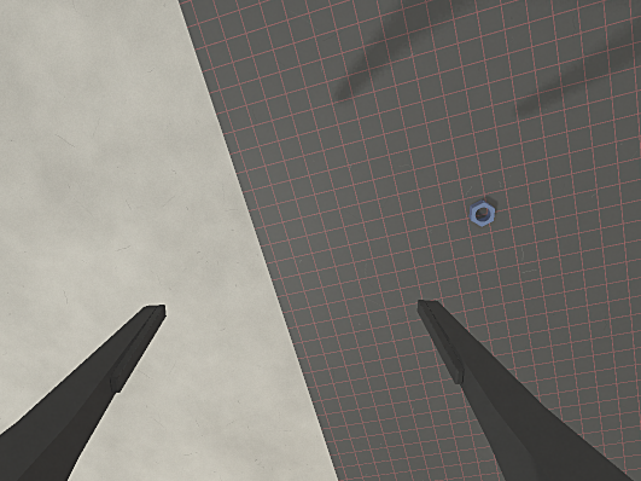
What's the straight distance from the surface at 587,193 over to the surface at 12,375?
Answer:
The distance from the surface at 587,193 to the surface at 12,375 is 42.0 centimeters.
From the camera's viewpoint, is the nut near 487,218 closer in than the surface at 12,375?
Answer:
Yes
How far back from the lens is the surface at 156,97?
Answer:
Looking through the camera, the surface at 156,97 is about 27.6 centimeters away.
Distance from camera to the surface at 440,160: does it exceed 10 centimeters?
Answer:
Yes
